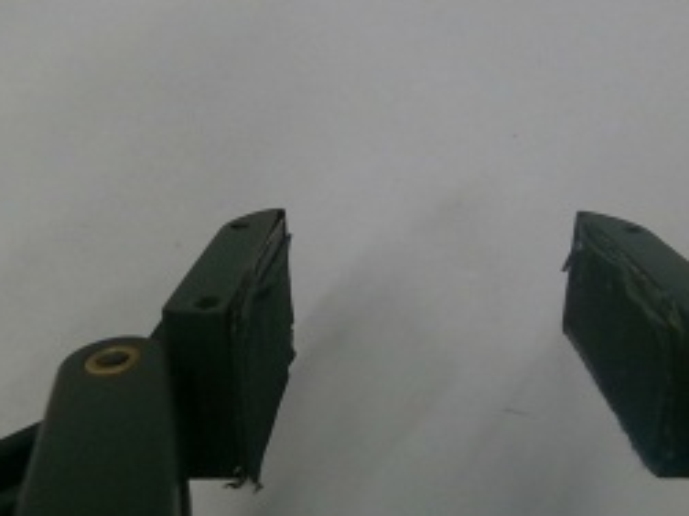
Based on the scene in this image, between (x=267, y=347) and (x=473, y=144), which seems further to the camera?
(x=473, y=144)

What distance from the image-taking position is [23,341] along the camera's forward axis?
13.5 centimetres

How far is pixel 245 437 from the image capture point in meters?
0.079

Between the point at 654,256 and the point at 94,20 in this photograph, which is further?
the point at 94,20

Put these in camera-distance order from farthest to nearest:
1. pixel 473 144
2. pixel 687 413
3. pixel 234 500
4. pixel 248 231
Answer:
pixel 473 144
pixel 234 500
pixel 248 231
pixel 687 413

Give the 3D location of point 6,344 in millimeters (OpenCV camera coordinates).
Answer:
(-73, 19, 135)

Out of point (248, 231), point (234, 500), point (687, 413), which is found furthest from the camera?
point (234, 500)

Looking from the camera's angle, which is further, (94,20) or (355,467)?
(94,20)

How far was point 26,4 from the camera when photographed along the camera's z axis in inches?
6.28

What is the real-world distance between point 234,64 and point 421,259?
0.225ft

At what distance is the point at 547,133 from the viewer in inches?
5.71

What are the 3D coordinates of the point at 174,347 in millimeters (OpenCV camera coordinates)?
(-21, 11, 76)

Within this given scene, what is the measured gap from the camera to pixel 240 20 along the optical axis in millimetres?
157

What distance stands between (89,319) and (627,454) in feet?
0.396

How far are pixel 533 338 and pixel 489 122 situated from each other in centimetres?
5.5

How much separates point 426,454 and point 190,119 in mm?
96

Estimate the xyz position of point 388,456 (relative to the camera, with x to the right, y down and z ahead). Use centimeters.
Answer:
(0.9, 4.2, 12.4)

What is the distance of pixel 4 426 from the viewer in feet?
0.425

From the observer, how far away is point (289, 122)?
0.148m

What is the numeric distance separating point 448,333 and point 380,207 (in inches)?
1.32

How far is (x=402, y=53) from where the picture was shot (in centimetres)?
15.3

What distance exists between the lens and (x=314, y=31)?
15.5cm

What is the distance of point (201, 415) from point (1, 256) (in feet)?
0.290
